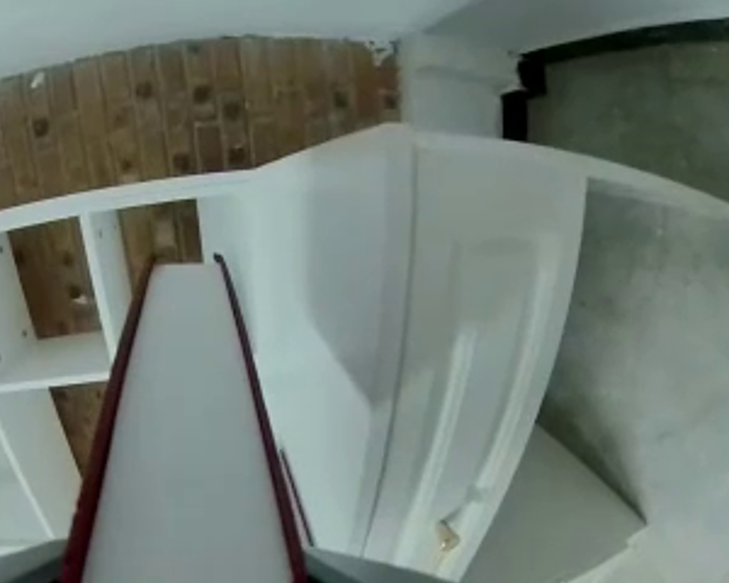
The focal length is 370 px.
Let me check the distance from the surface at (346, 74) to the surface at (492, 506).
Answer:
Close to 85.9 cm.
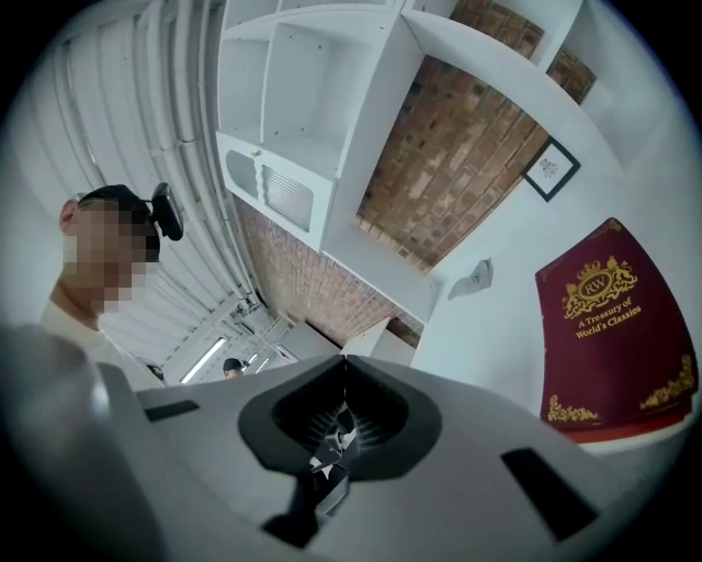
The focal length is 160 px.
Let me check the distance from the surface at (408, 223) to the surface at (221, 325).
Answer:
Close to 366.3 cm.
